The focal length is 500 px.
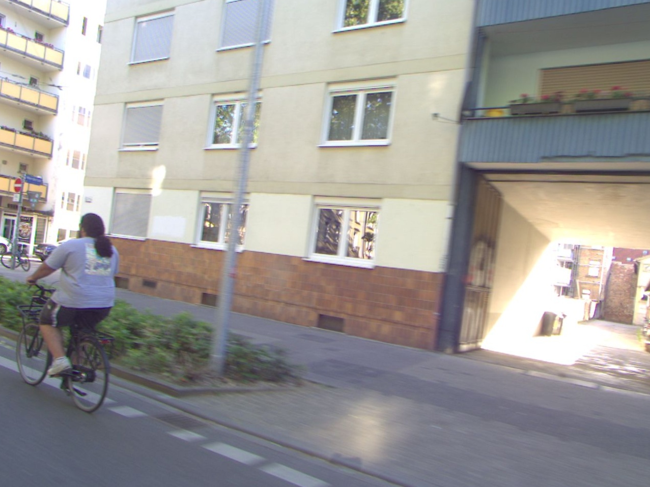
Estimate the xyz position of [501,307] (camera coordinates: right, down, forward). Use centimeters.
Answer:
(489, 170, 1373)

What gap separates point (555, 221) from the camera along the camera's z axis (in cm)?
1527

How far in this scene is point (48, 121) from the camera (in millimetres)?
33564

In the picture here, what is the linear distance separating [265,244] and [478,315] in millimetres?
5671

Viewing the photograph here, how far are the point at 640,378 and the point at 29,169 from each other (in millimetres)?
35782

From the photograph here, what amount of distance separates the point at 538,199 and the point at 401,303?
175 inches

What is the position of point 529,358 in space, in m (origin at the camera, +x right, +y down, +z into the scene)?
(4.86, 2.64, 11.67)

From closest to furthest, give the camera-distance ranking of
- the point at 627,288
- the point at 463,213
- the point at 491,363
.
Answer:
the point at 491,363 < the point at 463,213 < the point at 627,288

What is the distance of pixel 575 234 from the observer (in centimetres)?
1741

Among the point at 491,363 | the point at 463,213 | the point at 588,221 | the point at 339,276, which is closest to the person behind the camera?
the point at 491,363

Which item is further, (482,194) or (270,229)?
(270,229)

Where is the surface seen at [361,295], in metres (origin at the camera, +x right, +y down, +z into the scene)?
(0.87, 1.17, 11.61)

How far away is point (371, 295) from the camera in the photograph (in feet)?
37.7

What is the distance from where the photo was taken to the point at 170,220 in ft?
50.5

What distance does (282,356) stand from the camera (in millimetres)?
7322

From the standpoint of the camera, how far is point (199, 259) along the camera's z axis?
1456cm

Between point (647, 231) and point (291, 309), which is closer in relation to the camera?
point (291, 309)

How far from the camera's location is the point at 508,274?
1416cm

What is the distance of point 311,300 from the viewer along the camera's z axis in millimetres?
12355

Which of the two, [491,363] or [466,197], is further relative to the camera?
[466,197]

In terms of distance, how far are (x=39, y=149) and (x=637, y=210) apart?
32.9 m

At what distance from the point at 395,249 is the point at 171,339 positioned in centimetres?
554

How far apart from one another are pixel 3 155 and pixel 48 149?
2669 mm
